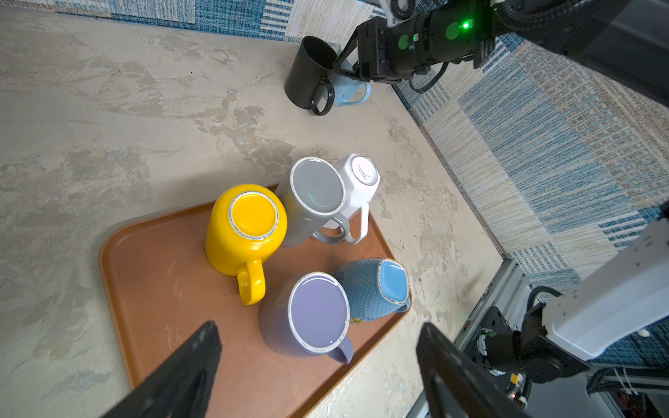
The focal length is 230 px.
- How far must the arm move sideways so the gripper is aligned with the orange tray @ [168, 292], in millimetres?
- From here, 170 millimetres left.
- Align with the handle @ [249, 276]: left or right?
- My answer: left.
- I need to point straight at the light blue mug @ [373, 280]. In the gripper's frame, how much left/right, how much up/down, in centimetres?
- The gripper should go 6 centimetres right and 12 centimetres down.
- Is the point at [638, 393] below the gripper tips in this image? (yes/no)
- Yes.
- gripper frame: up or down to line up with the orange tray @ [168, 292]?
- To aim directly at the orange tray @ [168, 292], the end effector must shift, in its own frame, down.
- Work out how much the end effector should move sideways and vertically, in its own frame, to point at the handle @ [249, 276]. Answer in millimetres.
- The alignment correction needed for the handle @ [249, 276] in the tool frame is 71 millimetres left and 83 millimetres down.
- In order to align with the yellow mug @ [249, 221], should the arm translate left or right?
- Confirmed: left.
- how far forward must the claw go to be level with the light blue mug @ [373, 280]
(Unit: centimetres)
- Still 15 centimetres.
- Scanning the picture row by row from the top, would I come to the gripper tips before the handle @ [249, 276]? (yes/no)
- No.
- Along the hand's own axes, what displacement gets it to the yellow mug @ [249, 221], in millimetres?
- The hand-frame displacement from the fingertips to the yellow mug @ [249, 221] is 71 millimetres left, 36 millimetres down and 145 millimetres forward.
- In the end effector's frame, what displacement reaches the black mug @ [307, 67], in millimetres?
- The hand-frame displacement from the fingertips to the black mug @ [307, 67] is 18 millimetres left, 101 millimetres up and 425 millimetres forward.
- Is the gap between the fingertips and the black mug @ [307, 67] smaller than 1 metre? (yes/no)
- yes
